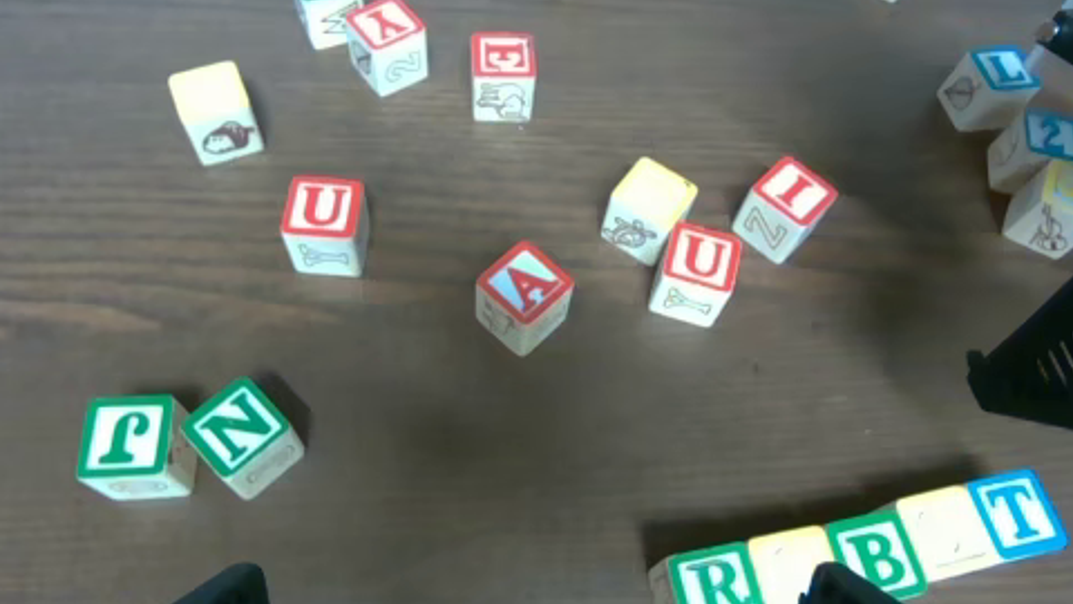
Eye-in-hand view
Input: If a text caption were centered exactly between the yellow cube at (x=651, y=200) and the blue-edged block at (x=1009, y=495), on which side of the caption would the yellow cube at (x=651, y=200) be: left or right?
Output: Left.
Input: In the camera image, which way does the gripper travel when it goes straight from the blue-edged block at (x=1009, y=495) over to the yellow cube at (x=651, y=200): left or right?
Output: Left.
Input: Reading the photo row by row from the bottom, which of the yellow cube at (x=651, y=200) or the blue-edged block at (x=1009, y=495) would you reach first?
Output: The blue-edged block.
